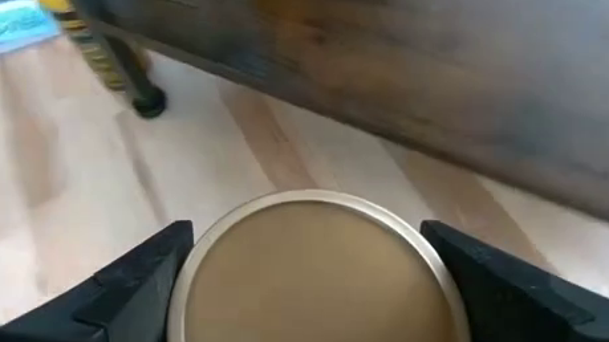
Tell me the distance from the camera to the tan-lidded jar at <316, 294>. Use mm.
approximately 83 millimetres
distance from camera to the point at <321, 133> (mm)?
approximately 338 millimetres
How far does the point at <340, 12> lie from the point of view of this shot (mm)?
approximately 241 millimetres
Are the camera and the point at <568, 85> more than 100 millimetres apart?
yep
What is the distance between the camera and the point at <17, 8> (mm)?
approximately 395 millimetres
